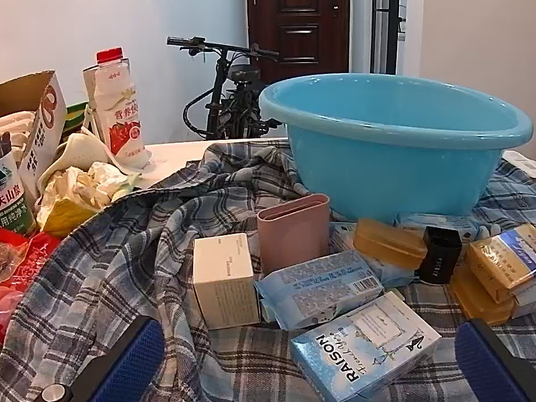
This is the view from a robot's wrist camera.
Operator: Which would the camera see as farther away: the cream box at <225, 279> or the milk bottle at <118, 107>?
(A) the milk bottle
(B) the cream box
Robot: A
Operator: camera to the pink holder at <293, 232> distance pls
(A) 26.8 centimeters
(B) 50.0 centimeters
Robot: A
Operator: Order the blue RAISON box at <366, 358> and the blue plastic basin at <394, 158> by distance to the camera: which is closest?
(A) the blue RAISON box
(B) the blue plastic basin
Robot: A
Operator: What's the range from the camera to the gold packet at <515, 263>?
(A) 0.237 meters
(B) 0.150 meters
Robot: A
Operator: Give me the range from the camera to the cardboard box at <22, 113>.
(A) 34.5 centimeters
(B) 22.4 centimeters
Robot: A
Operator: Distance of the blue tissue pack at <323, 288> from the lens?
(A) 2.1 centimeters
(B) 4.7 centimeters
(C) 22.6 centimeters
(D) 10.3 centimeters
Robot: C
